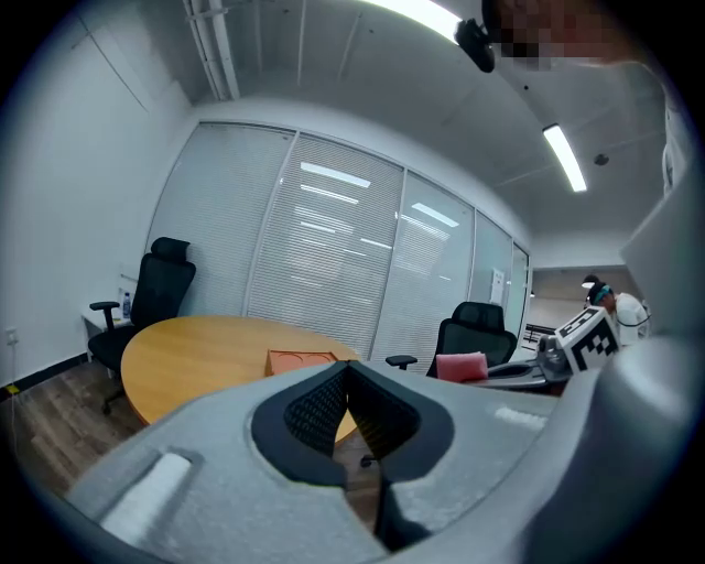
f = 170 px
The picture puts pixel 370,275 at a depth of 1.40 m.
The nearer to the camera, of pixel 356,142 and pixel 498,275, is pixel 356,142.
By my estimate, pixel 442,316 is 1.62 m from the camera.
